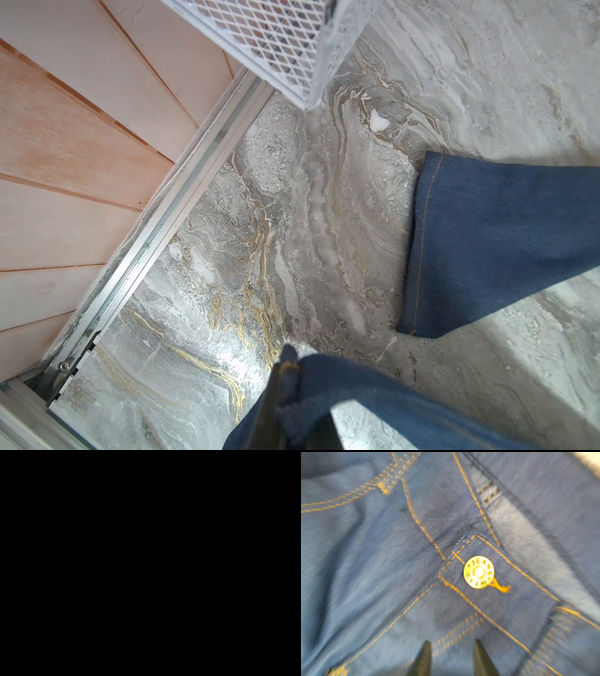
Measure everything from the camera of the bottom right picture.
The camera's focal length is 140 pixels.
the waist button at (479, 572) lateral displacement from the gripper axis (inches): right 0.9
end effector approach offset of the waist button at (479, 572) (inches): 1.2
